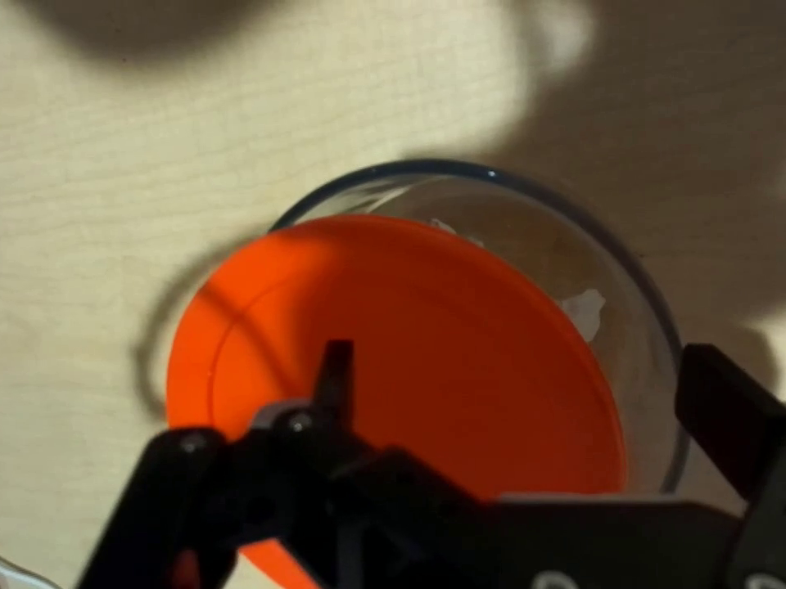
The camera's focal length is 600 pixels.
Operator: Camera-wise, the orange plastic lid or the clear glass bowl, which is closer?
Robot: That would be the orange plastic lid.
